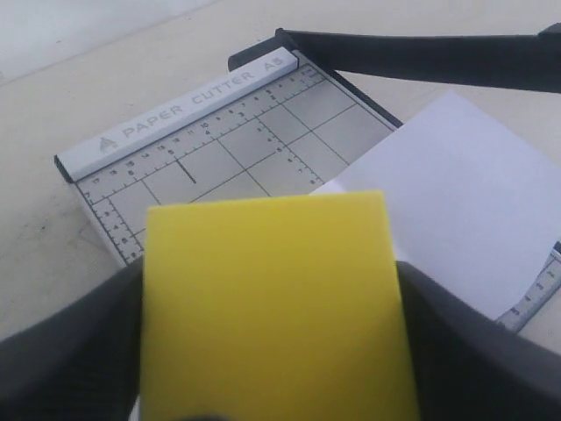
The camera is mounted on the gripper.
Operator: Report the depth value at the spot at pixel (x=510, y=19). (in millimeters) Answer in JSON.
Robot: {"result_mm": 393}
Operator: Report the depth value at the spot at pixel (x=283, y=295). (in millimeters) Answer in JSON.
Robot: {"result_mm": 100}
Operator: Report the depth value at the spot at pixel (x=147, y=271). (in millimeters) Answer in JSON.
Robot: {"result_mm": 105}
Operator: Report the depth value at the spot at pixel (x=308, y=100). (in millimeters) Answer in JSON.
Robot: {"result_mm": 276}
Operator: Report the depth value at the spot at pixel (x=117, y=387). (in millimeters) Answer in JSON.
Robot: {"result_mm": 90}
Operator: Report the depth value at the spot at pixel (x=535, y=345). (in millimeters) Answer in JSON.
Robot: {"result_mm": 77}
